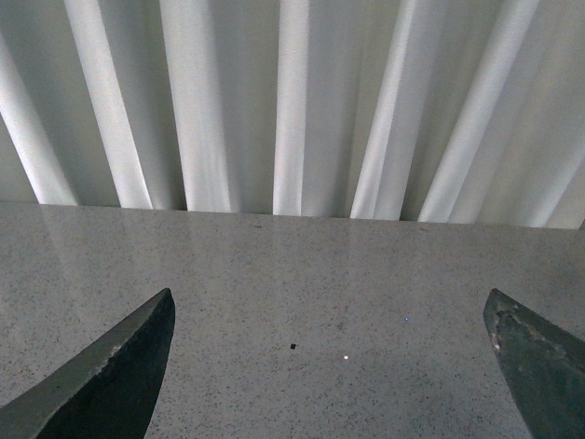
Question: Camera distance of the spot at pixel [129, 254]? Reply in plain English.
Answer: The distance between the lens and the spot at pixel [129, 254] is 0.554 m.

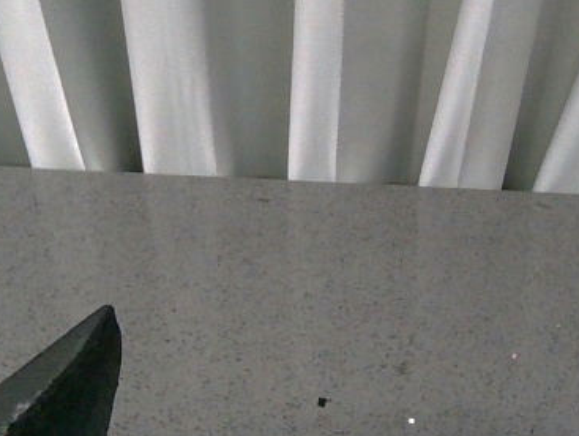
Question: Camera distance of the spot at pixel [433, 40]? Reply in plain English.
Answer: The distance between the lens and the spot at pixel [433, 40] is 0.591 m.

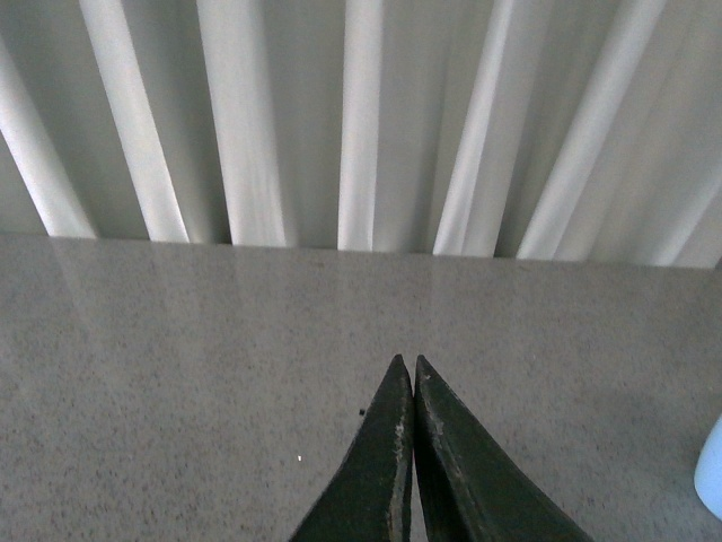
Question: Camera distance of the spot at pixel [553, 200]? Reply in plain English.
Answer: The distance between the lens and the spot at pixel [553, 200] is 0.583 m.

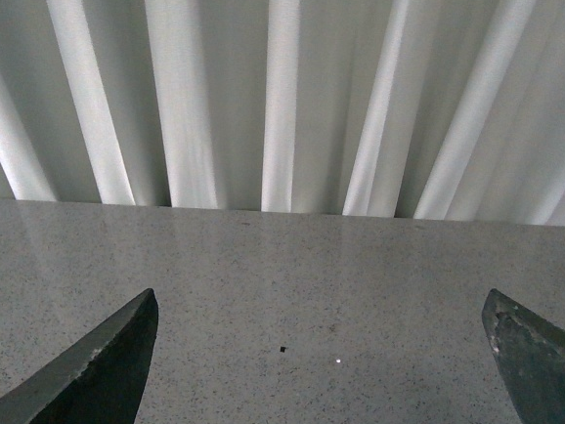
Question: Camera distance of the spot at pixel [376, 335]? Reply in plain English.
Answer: The distance between the lens and the spot at pixel [376, 335] is 0.437 m.

